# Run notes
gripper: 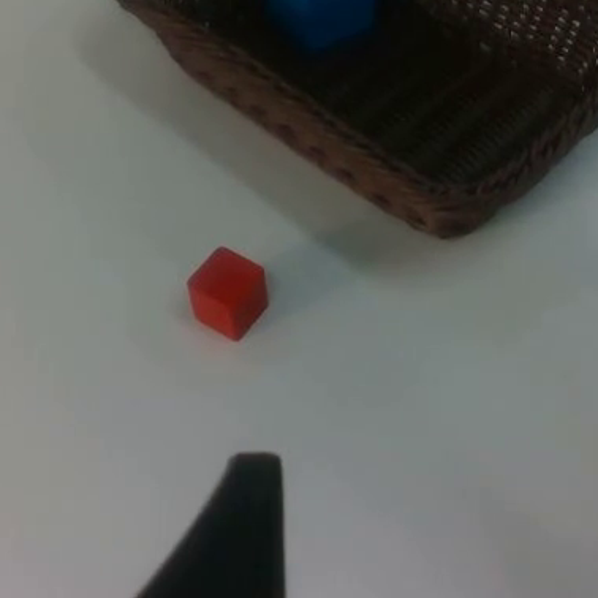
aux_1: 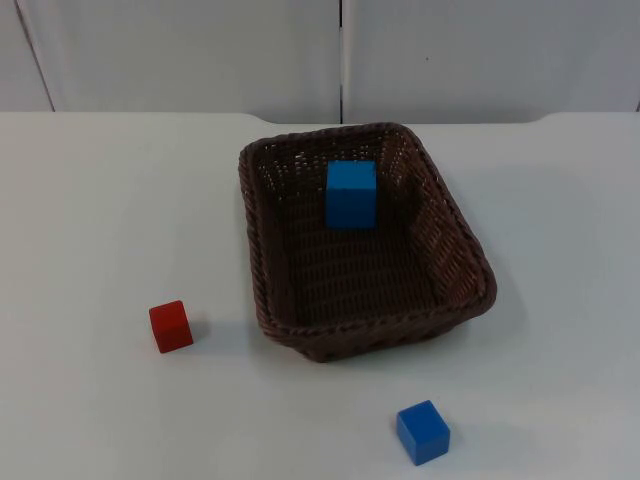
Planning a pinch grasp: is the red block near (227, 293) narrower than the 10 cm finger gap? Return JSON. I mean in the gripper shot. {"answer": true}
